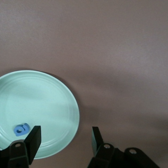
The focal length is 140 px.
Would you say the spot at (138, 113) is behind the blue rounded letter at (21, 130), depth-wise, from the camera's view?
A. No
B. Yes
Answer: B
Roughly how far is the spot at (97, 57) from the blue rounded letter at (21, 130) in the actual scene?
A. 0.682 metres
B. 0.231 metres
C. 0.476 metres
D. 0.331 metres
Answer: B
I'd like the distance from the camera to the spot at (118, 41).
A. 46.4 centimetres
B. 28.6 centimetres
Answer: B
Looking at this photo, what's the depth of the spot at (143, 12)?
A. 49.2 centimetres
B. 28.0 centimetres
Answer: B
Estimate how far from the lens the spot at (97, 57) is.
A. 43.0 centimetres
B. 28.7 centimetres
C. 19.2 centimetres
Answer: B
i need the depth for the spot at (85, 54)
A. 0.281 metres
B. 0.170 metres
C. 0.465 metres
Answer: A
